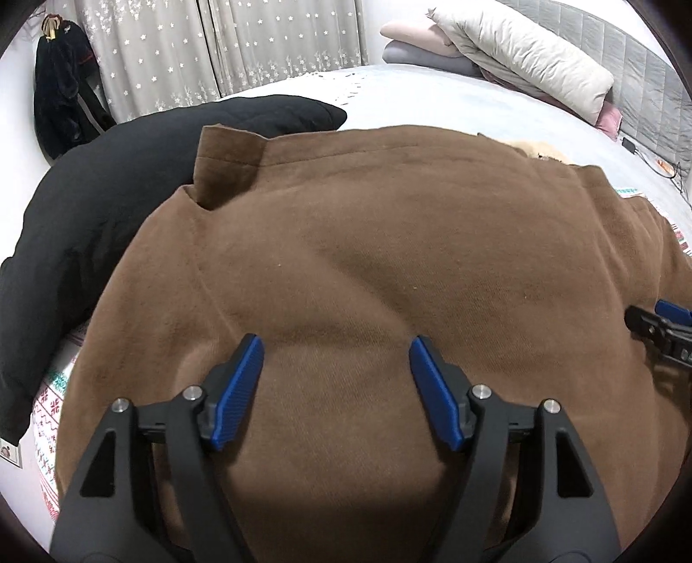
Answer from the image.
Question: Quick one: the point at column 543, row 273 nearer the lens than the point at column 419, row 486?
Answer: no

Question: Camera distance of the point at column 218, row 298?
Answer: 11.5 cm

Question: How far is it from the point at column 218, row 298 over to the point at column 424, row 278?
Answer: 9.4 cm

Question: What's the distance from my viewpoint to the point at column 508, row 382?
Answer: 8.4 cm

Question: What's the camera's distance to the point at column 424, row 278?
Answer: 11.1 cm

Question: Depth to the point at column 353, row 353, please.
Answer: 9.8 cm

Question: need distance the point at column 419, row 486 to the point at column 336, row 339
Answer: 6.3 cm

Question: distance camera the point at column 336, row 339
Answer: 10.1 cm

